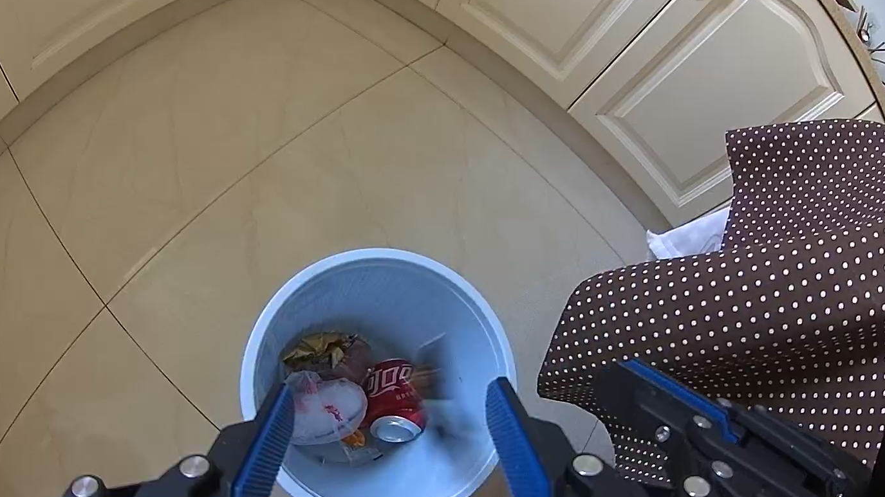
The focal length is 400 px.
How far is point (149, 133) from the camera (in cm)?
58.8
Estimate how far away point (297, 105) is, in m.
0.691
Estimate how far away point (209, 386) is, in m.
0.506
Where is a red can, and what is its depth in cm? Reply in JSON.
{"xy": [393, 419], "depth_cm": 47.6}
